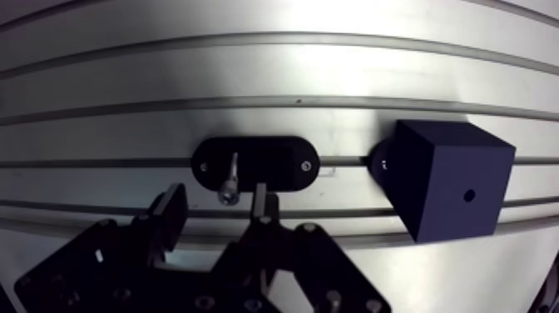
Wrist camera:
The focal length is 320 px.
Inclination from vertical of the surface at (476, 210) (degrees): 89
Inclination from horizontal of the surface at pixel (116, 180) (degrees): 0
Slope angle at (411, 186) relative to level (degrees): 84
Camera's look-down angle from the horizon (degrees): 70
